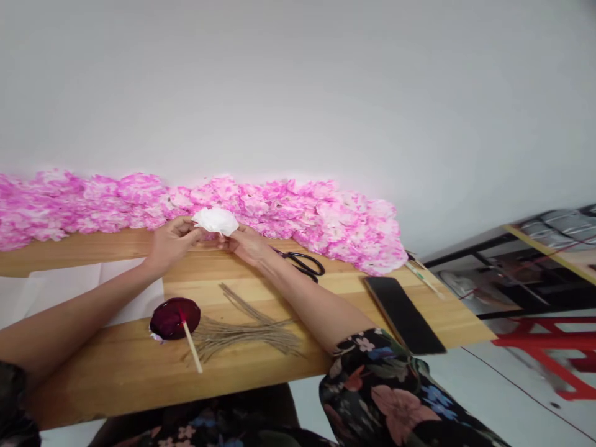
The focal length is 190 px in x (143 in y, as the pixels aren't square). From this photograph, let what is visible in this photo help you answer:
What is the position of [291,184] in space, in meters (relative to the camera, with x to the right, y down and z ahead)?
(-0.015, -0.103, 0.395)

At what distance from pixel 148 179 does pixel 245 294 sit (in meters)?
0.320

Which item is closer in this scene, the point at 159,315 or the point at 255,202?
the point at 159,315

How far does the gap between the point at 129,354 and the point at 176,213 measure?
0.948ft

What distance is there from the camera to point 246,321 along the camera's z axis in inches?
11.83

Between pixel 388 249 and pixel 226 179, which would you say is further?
pixel 388 249

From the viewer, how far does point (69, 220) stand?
24.2 cm

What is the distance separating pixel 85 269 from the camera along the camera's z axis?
229mm

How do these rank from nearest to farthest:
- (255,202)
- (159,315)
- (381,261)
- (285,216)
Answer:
(159,315), (255,202), (285,216), (381,261)

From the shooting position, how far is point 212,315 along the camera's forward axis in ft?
0.933

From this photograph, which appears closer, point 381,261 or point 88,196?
point 88,196

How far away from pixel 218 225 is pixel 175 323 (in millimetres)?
190

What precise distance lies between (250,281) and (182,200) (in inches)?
9.51

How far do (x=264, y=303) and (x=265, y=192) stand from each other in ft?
0.874

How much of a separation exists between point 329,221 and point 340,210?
0.034 meters

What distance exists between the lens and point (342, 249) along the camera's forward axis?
475mm

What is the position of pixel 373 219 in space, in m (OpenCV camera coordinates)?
(0.162, -0.013, 0.519)

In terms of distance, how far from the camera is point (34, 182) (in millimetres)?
191

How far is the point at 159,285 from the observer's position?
0.277 metres

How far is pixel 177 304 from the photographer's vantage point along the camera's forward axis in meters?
0.242

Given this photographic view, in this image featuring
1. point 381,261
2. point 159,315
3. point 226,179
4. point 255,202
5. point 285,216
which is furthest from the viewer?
point 381,261

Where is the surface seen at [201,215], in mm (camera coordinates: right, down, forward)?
(-148, -17, 277)

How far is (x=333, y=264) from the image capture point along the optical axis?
478 mm
